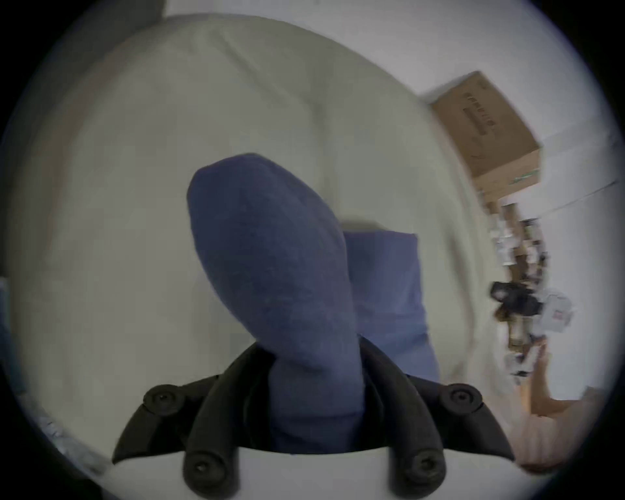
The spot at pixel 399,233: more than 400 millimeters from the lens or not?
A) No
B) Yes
A)
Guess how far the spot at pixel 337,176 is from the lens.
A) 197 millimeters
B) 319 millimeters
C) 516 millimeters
A)
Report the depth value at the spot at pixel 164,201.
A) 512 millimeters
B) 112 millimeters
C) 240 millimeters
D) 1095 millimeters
B)
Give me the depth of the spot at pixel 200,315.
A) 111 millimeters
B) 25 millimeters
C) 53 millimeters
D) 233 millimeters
A)
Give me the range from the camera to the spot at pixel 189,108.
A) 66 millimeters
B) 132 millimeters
B)
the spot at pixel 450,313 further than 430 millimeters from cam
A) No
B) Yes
A)
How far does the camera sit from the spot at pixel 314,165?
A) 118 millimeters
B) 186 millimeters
B)
